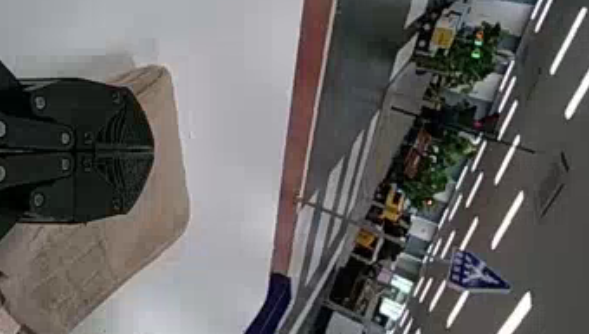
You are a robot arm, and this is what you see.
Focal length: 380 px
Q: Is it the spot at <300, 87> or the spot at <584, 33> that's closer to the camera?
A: spot at <300, 87>
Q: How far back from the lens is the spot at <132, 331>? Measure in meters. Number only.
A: 0.45
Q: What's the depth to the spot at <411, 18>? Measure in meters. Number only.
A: 6.43
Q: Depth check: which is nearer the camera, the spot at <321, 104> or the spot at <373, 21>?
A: spot at <321, 104>
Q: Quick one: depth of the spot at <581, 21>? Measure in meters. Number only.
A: 6.69
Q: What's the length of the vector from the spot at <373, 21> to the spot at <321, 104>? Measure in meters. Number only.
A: 1.40
